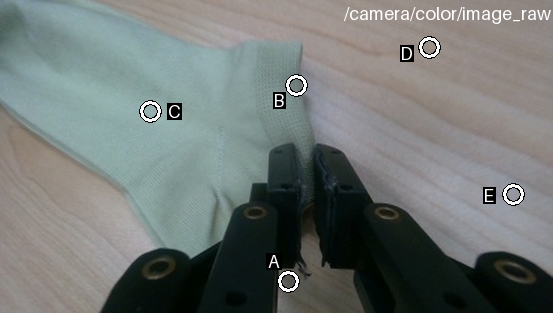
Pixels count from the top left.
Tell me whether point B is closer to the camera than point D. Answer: Yes.
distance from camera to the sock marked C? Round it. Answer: 12 cm.
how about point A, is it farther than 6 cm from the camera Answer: Yes.
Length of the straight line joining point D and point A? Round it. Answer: 12 cm.
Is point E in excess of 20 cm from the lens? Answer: No.
